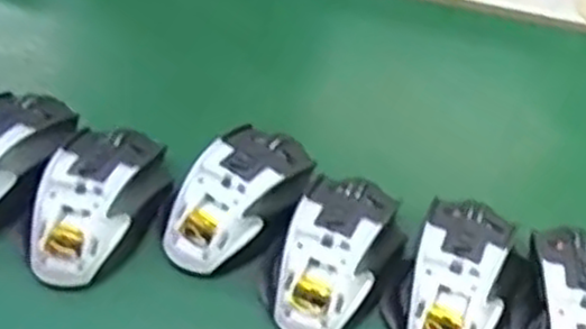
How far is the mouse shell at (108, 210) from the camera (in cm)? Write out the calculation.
Endpoints: (138, 131), (43, 285)
Real size ≈ 11.6 cm
Size in the image = √((138 - 43)² + (285 - 131)²) = 181 px
Focal length ≈ 810 px
Distance from the camera = focal length × real size / size in the image = 810 × 11.6 / 181 = 51.9 cm
